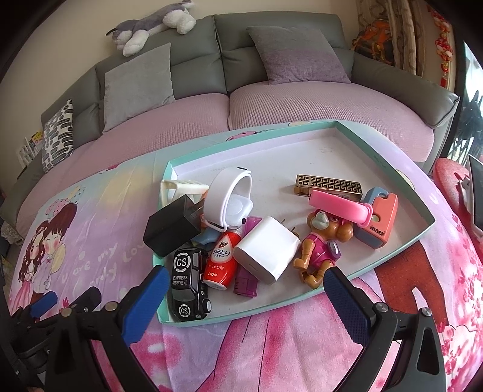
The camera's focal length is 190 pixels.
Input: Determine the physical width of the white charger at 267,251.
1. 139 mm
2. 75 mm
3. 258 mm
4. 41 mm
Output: 4.
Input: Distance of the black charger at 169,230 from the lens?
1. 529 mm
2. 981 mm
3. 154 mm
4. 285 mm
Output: 3.
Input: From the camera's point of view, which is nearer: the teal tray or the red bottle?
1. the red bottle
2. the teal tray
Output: 1.
